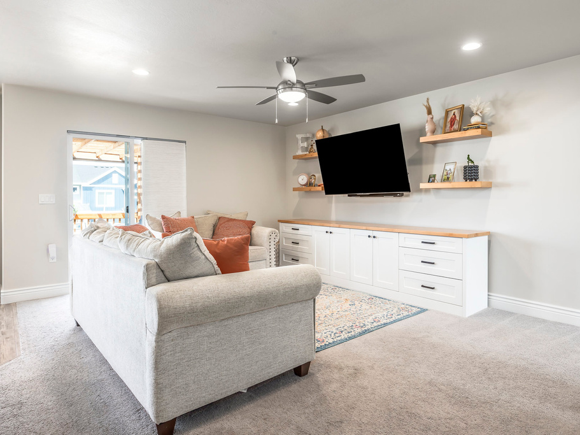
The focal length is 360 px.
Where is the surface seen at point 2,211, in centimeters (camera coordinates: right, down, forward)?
(-316, -6, 390)

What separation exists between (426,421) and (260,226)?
3.91 metres

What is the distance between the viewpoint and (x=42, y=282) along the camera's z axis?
4194 mm

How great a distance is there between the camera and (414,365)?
7.92 feet

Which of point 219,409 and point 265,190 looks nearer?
point 219,409

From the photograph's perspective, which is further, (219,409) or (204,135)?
(204,135)

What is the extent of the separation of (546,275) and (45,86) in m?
5.58

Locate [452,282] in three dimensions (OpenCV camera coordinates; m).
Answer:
(1.59, 0.63, 3.48)

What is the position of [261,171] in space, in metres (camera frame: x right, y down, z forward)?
(-0.47, -0.79, 6.04)

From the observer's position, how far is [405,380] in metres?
2.21

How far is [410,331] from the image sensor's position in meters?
3.04

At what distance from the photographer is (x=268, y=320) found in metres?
1.99

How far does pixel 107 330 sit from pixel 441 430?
6.47 ft

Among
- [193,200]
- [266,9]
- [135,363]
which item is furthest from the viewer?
[193,200]

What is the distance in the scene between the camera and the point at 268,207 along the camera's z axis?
6135 mm

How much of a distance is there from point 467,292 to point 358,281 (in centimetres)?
128

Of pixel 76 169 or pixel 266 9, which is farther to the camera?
pixel 76 169

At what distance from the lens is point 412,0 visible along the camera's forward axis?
227 cm

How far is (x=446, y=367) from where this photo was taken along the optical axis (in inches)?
93.7

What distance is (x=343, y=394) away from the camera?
2.04 m

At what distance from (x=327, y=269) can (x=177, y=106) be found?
9.96 feet

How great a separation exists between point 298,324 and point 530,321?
2513 mm

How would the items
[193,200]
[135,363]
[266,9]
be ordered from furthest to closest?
[193,200], [266,9], [135,363]
